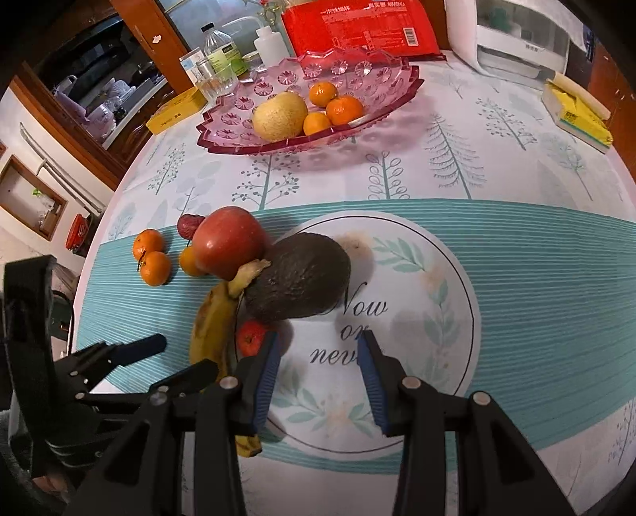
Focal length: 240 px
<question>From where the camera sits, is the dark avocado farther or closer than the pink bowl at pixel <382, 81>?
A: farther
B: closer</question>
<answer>B</answer>
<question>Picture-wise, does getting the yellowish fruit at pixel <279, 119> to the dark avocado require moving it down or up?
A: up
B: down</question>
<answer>B</answer>
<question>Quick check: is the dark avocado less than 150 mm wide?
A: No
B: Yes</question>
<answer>B</answer>
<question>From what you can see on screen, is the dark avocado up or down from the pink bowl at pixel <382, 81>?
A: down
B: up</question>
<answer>A</answer>
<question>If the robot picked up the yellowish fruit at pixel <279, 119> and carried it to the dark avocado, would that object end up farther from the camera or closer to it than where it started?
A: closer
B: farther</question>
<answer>A</answer>
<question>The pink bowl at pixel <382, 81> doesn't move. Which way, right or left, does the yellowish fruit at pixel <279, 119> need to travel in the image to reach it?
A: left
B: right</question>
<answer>B</answer>
